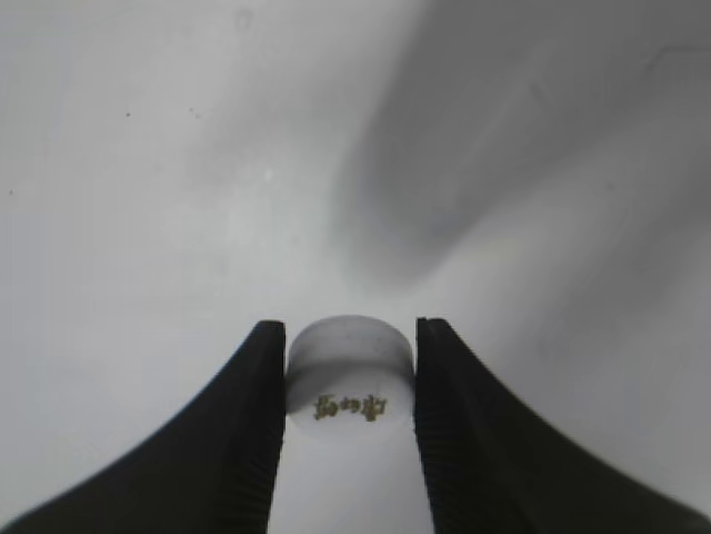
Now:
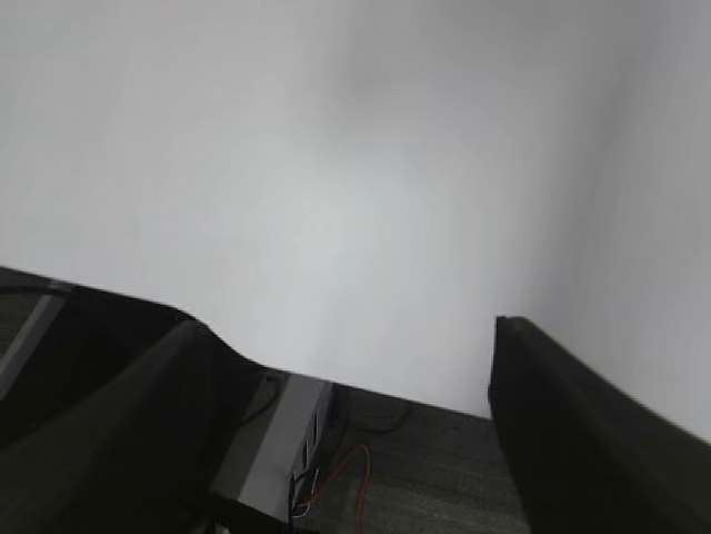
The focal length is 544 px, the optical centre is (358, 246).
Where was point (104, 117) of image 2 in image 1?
out of view
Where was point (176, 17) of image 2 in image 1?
[9, 282]
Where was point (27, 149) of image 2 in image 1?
out of view
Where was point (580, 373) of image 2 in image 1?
on the gripper
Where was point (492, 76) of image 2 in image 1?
[410, 469]
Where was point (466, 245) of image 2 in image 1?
out of view
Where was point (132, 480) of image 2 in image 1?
on the gripper
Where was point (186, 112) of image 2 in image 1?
[6, 377]
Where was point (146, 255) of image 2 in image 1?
out of view
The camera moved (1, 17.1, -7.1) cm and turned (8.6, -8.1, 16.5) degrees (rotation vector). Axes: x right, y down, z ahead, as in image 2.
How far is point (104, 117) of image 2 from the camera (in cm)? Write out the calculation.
Match in image 1: out of view, so can't triangulate
Depth ≈ 27.5 cm
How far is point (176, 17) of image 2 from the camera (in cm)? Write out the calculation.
Match in image 1: (9, 282)
Lens distortion: small
With the camera's turn undone = (9, 282) rotated by (-8.6, 8.1, -16.5) degrees = (133, 443)
Disparity in y = 443 - 17 = 426 px
Pixels from centre = 443 - 246 = 197 px
Depth = (focal length * move down - pixels from centre * move ahead) / disparity = (544 * 17.1 - 197 * (-7.1)) / 426 = (9302.4 - (-1398.7)) / 426 = 10701.1 / 426 = 25.1 cm
